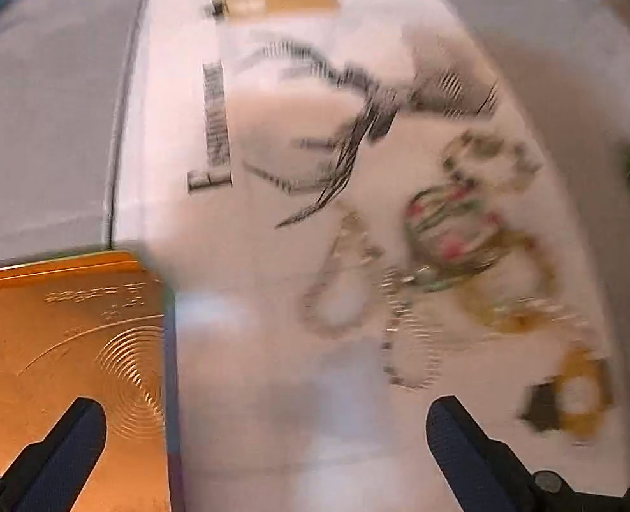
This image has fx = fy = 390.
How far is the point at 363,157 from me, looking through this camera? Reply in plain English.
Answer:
Judging by eye, the point at 363,157 is 9.9 in from the camera.
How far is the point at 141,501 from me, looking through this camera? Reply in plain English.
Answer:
Judging by eye, the point at 141,501 is 6.4 in from the camera.
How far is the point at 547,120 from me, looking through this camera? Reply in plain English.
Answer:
Judging by eye, the point at 547,120 is 11.1 in from the camera.
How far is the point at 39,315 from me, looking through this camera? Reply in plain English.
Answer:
Judging by eye, the point at 39,315 is 7.8 in from the camera.
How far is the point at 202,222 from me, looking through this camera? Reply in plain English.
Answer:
Judging by eye, the point at 202,222 is 8.9 in from the camera.
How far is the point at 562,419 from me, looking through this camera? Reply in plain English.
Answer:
Judging by eye, the point at 562,419 is 7.4 in from the camera.
